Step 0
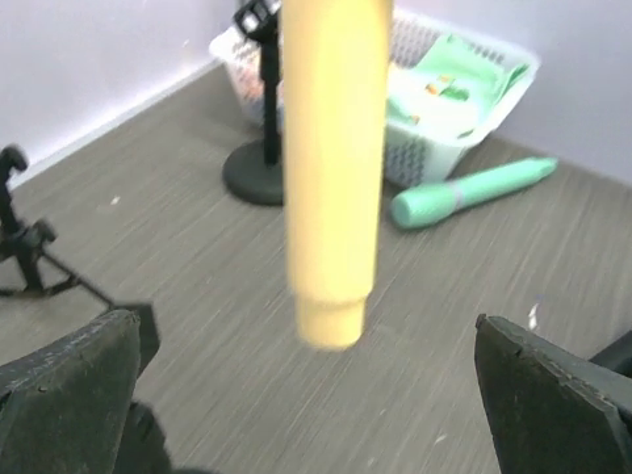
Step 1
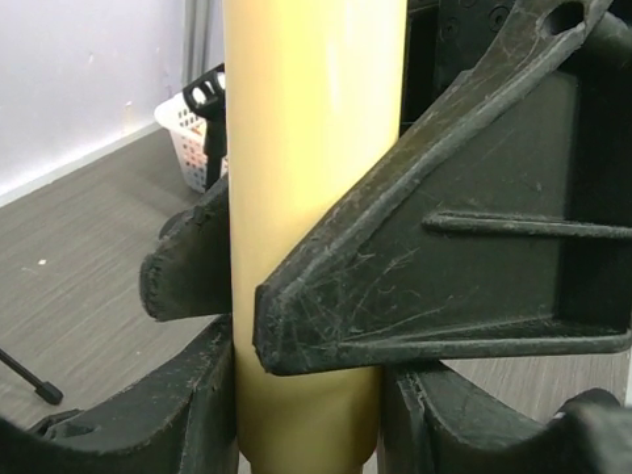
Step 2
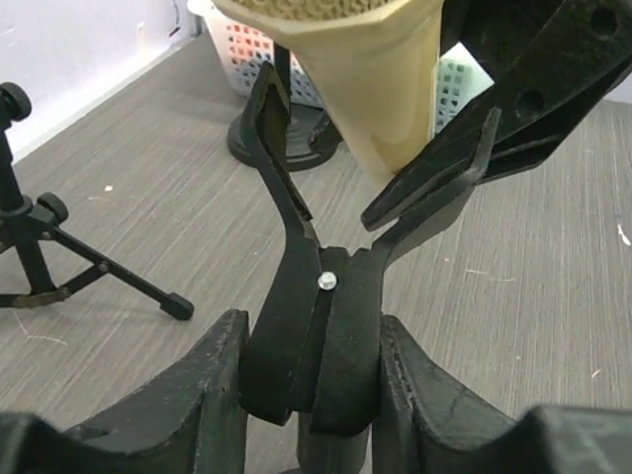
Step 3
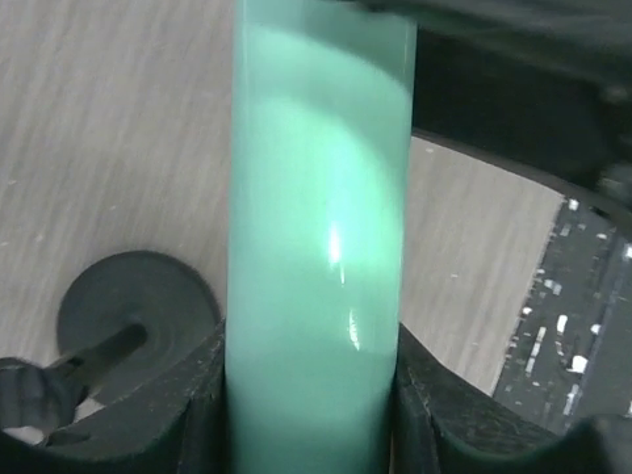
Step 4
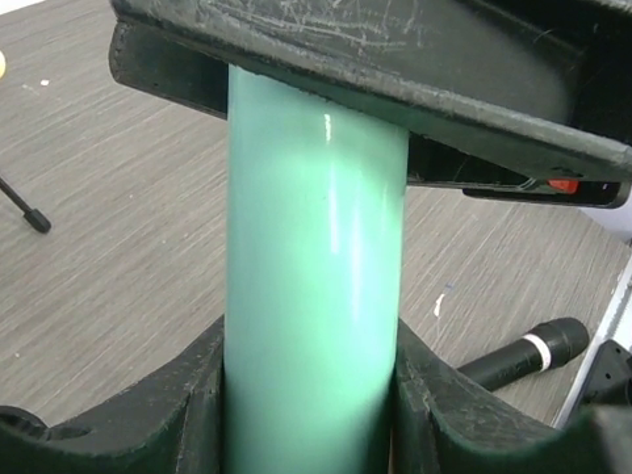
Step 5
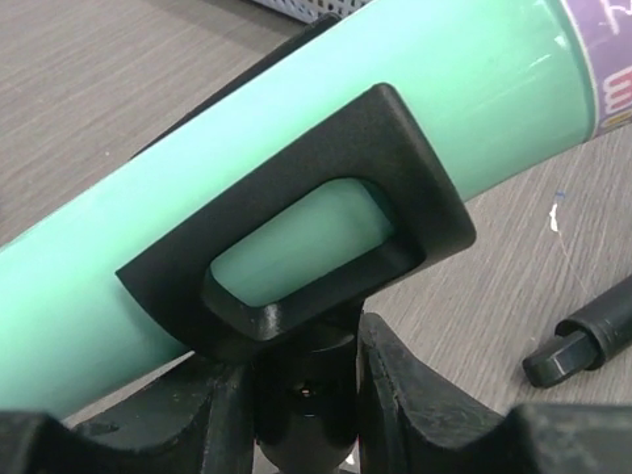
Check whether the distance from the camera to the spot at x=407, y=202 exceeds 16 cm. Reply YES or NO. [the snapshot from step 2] YES
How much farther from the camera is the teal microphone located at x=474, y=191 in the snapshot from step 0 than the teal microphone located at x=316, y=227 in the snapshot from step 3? 54.5 cm
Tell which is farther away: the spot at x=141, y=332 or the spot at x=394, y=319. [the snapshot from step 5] The spot at x=394, y=319
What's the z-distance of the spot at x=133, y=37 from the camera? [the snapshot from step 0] 74.4 cm
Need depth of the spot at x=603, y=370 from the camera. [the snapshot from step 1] 62.3 cm
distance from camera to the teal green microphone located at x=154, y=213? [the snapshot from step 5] 7.9 cm
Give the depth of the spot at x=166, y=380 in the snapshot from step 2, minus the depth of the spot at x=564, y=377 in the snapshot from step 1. -50.9 cm
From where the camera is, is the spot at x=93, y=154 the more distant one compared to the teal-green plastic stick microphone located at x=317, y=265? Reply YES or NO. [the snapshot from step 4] YES
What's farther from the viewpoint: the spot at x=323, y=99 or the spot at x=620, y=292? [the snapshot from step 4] The spot at x=620, y=292
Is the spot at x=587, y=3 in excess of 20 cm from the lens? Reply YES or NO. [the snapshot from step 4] NO
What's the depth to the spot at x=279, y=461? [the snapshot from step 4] 9.4 cm
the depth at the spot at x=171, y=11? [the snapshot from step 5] 53.3 cm
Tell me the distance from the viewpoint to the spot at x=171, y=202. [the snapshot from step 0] 63.3 cm
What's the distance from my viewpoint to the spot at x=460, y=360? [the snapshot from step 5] 31.2 cm
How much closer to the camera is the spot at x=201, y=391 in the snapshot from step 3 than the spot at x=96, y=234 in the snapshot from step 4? 40.2 cm
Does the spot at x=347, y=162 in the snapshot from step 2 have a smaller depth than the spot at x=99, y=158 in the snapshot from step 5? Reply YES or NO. NO
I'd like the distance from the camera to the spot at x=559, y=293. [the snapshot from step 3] 42.0 cm
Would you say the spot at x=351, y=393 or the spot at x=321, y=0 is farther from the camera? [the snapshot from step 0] The spot at x=351, y=393
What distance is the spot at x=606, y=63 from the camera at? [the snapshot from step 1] 10.7 cm
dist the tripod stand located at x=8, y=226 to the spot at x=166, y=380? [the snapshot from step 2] 29.1 cm
